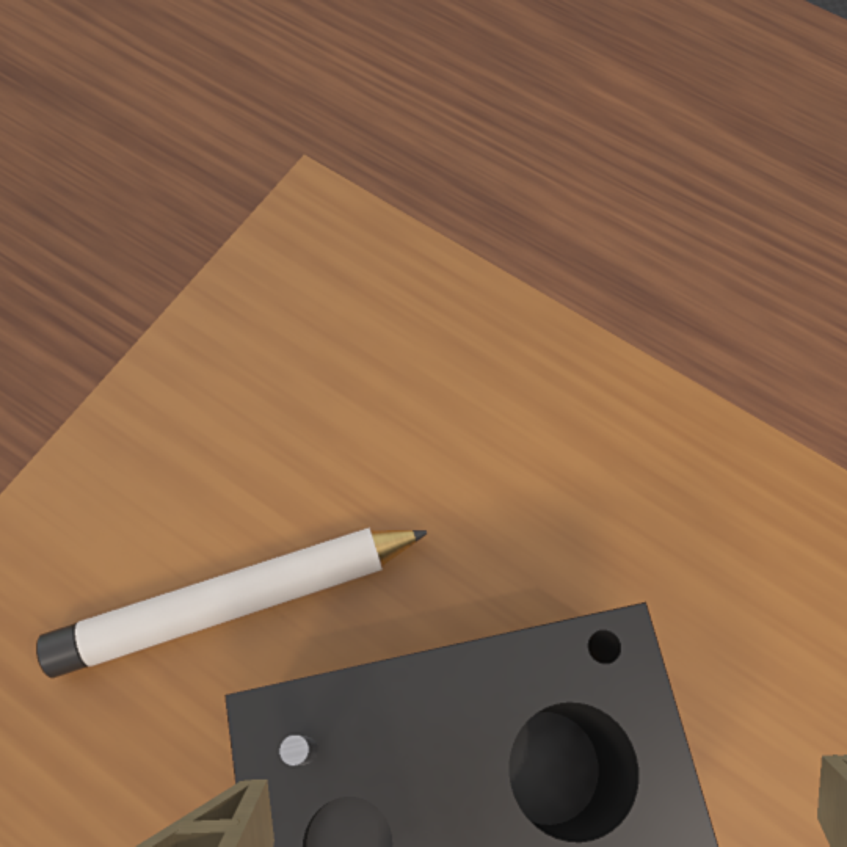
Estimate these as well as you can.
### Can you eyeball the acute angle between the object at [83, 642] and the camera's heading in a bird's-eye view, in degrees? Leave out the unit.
73

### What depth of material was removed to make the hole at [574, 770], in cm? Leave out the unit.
6

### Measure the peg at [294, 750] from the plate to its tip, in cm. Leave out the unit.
2

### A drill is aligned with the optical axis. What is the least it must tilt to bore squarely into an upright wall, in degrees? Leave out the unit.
69

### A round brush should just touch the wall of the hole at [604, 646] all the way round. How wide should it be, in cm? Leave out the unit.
1

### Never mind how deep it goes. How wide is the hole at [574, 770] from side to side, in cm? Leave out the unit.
4

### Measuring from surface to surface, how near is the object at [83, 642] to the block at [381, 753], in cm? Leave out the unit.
3

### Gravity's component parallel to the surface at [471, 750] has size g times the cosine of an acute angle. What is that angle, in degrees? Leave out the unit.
90

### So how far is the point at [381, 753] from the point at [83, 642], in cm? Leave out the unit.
12

